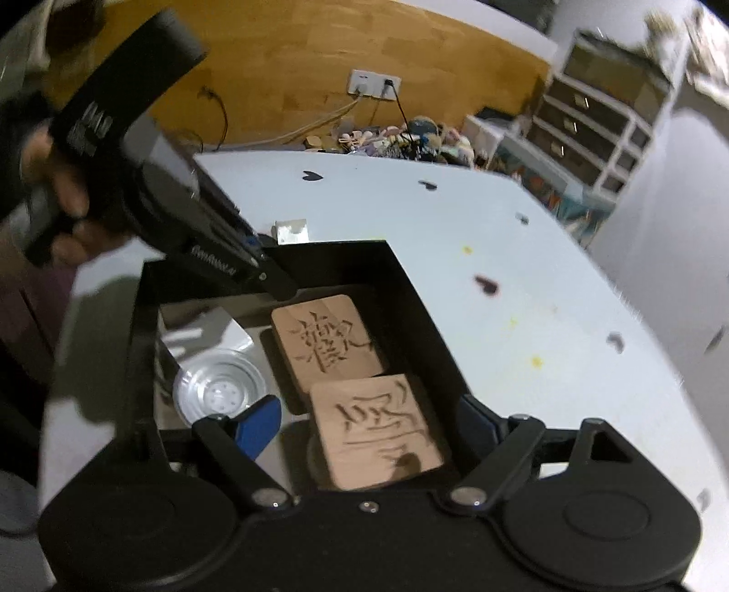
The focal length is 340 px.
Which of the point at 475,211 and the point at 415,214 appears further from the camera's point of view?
the point at 475,211

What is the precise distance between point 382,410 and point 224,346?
108 mm

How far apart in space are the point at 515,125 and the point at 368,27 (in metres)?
0.64

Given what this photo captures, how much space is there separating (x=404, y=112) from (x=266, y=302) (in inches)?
41.55

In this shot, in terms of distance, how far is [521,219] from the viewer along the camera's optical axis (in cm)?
50.3

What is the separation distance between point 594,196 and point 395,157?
616 mm

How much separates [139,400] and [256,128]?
103.3 cm

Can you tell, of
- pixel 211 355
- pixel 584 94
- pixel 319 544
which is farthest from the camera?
pixel 584 94

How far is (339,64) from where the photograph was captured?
0.83 metres

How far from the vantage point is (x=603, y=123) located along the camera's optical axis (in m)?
0.67

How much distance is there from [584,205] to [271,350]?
0.99 metres

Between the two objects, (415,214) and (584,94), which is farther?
(584,94)

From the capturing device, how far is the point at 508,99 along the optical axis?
3.433 feet

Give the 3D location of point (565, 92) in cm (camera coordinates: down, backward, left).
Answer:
(-68.8, -74.4, -59.5)

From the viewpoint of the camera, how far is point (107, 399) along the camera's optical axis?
18.1cm

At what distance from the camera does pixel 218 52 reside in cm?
68.0

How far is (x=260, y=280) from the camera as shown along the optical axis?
220mm

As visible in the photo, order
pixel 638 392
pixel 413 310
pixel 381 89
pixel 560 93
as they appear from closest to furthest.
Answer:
pixel 413 310, pixel 638 392, pixel 560 93, pixel 381 89

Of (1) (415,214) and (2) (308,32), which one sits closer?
(1) (415,214)

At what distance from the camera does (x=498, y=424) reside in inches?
3.82

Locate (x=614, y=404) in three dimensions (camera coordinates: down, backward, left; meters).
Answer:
(0.094, -0.283, -0.258)

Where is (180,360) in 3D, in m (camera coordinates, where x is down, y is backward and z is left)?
(0.028, -0.188, 0.120)

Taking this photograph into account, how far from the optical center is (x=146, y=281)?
18.5 centimetres
